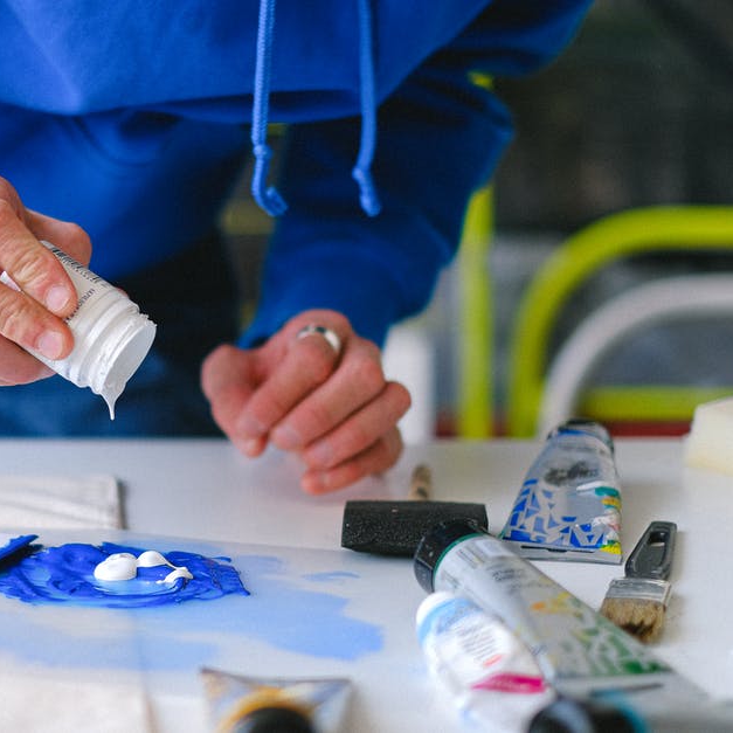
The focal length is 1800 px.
Prompt: From where this photo was taken, how far away is the paint tube with white label at (541, 615)?
Response: 81.5 centimeters

Prompt: Give your best guess for how wide the paintbrush with wooden handle at (643, 585) is.
Response: 2.9 centimeters

Prompt: Please determine how far apart the paint tube with white label at (541, 615) and the paintbrush with wooden handle at (643, 585) are.
Response: 11.1 centimeters

